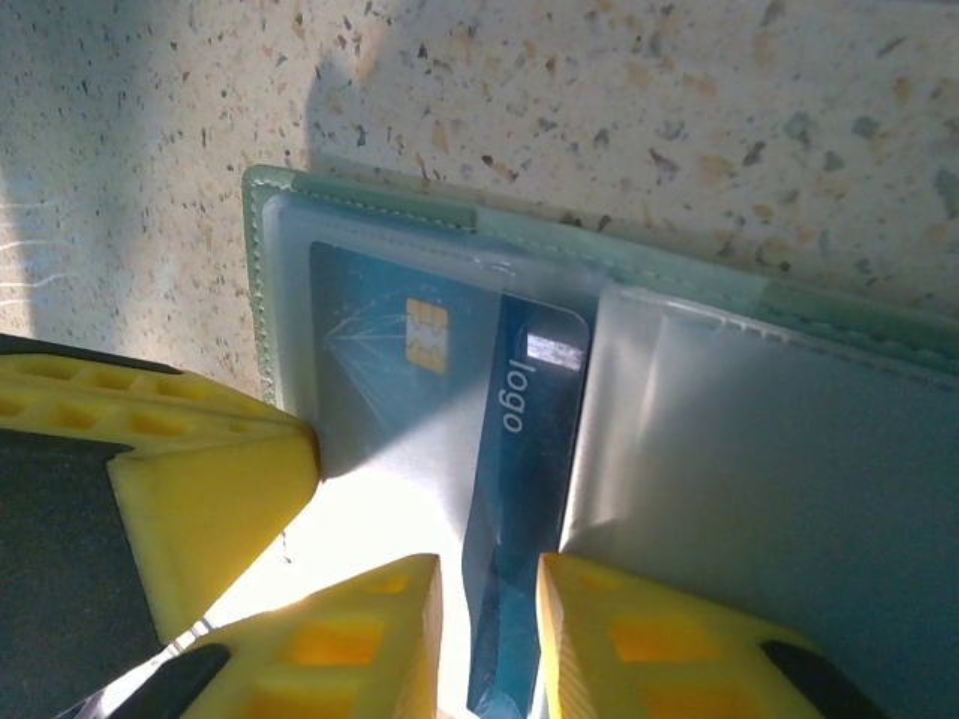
in gripper frame, up/down to the blue card near <534, 433>?
Seen from the wrist camera, the blue card near <534, 433> sits off the gripper axis vertically, at 0.026 m up.

Could you estimate how far the blue card near <534, 433> is from the camera?
From the viewpoint of this photo, the blue card near <534, 433> is 0.085 m away.

Please report the left/right offset of the blue card near <534, 433> from the gripper.
Lining my fingers up with the blue card near <534, 433> takes a sideways move of 0.006 m right.

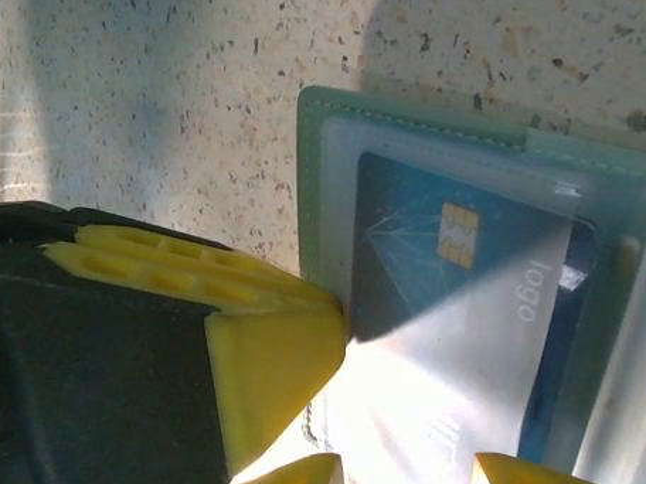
in gripper frame, up/down to the gold chip near <461, 231>?
Seen from the wrist camera, the gold chip near <461, 231> sits off the gripper axis vertically, at 0.034 m up.

Could you estimate how far the gold chip near <461, 231> is from the camera?
From the viewpoint of this photo, the gold chip near <461, 231> is 0.104 m away.

Please report the left/right offset of the gold chip near <461, 231> from the gripper.
Lining my fingers up with the gold chip near <461, 231> takes a sideways move of 0.010 m right.

